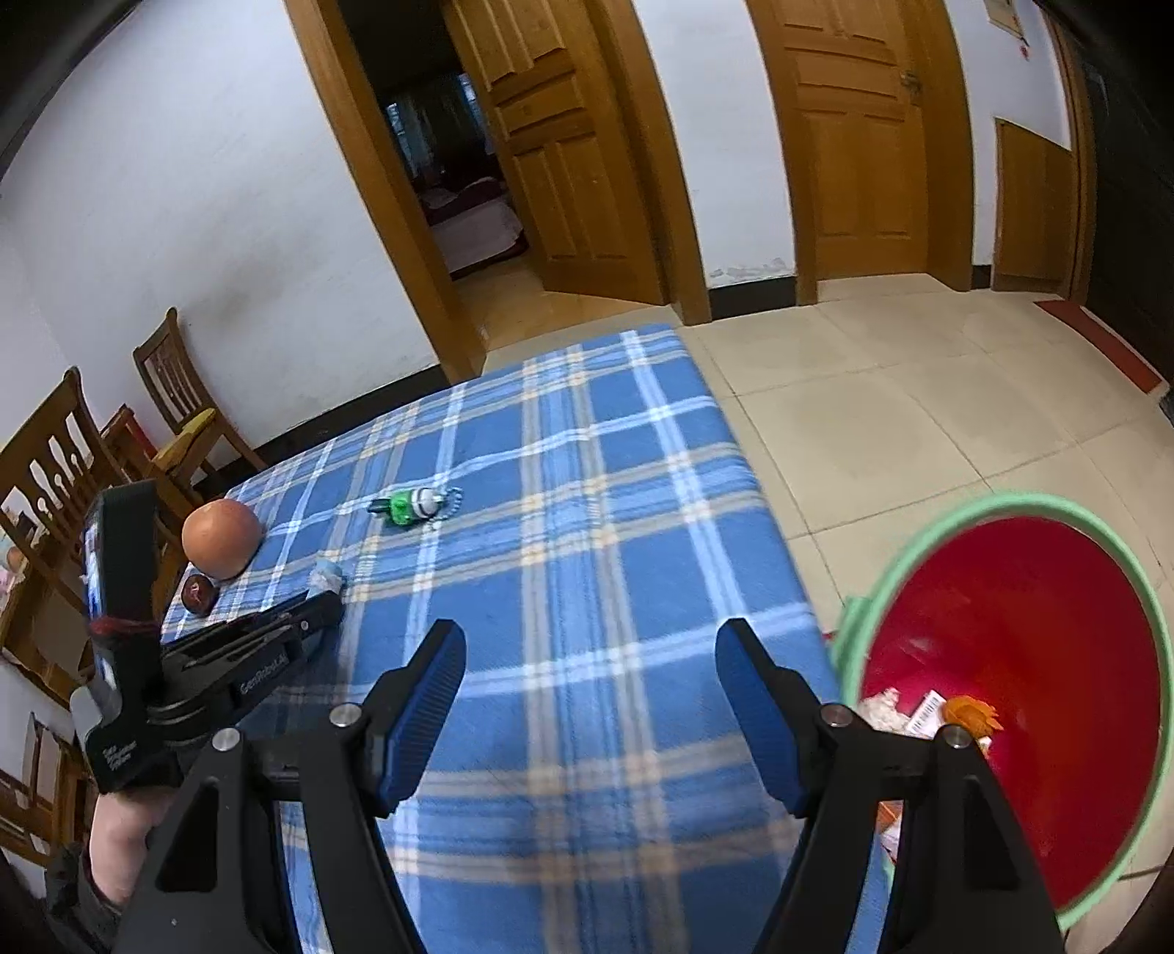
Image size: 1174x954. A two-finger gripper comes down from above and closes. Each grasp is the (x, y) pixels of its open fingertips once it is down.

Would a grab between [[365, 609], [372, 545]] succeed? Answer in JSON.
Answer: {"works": false, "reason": "misses"}

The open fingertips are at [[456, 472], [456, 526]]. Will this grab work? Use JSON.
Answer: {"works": false, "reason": "misses"}

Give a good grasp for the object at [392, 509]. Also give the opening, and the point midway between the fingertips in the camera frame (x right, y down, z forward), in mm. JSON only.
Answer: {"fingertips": [[358, 534], [473, 492]], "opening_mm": 90, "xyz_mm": [-113, 3, 273]}

